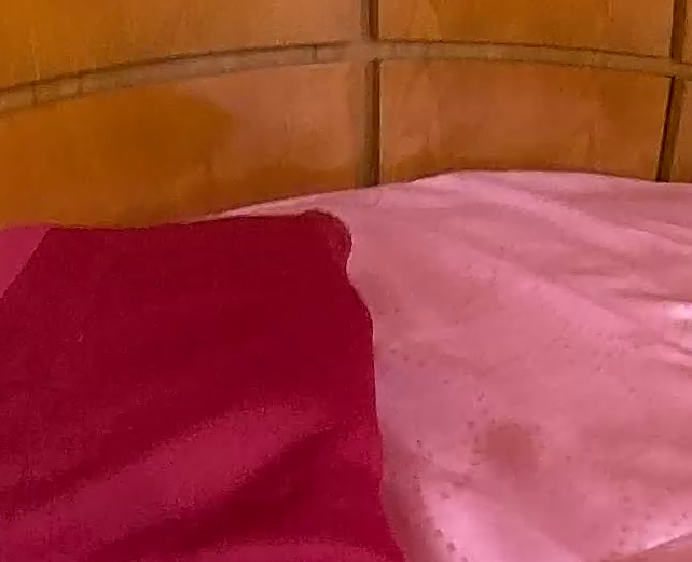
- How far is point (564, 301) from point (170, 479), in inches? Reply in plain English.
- Measured in 3D, the distance from point (564, 301) to point (170, 479) is 11.6 inches.
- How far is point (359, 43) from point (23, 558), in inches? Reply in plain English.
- Measured in 3D, the distance from point (359, 43) to point (23, 558) is 19.4 inches.
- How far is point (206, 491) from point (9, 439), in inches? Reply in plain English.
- Measured in 3D, the distance from point (206, 491) to point (9, 439) is 2.9 inches.
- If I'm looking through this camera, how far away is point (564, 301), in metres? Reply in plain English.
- Point (564, 301) appears at a camera distance of 0.417 metres.
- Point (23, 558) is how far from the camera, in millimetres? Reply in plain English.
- Relative to the camera, point (23, 558) sits at a depth of 181 millimetres.
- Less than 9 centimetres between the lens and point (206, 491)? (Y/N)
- N.
